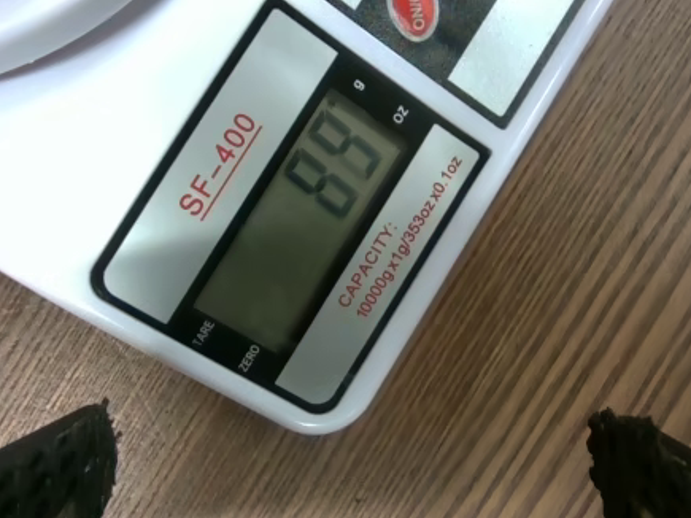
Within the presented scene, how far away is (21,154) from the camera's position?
9.7cm

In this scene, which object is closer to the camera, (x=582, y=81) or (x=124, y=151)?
(x=124, y=151)

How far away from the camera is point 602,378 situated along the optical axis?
5.12 inches

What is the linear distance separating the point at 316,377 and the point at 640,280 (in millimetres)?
87

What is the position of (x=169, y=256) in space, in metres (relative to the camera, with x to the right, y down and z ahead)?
(-0.034, -0.001, 0.102)

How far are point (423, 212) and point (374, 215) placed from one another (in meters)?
0.011

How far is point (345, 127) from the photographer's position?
10.5cm

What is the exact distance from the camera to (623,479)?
8.9 centimetres

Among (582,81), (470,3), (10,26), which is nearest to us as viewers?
(10,26)

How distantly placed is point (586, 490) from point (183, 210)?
0.395ft

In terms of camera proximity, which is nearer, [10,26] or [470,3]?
[10,26]

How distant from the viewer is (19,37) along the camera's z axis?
0.286 ft

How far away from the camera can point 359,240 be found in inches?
4.22

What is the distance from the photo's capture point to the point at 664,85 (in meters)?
0.129

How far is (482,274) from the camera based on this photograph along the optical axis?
0.418ft

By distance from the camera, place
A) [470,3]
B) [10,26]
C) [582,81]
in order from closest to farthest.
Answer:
[10,26], [470,3], [582,81]

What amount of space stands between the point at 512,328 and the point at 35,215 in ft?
0.352

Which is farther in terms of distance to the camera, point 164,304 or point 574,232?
point 574,232

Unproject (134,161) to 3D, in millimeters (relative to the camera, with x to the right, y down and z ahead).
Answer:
(-40, -19, 99)

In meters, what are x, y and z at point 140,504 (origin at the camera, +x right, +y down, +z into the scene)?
(-0.049, 0.058, 0.124)

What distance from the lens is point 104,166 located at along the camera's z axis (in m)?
0.099

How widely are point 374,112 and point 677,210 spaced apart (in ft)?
0.283

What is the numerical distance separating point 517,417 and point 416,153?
7.2cm
